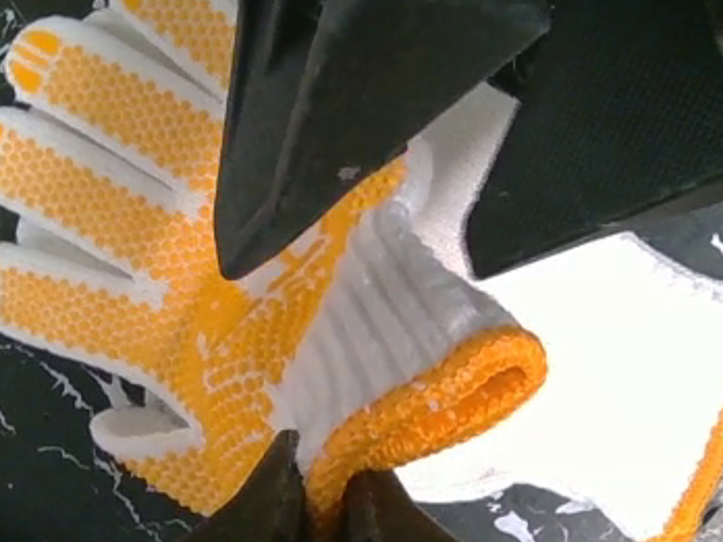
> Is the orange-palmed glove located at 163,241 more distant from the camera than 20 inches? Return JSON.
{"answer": false}
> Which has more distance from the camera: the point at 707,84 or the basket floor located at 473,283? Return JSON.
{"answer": null}
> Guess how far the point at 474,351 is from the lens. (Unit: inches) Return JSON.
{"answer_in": 4.5}
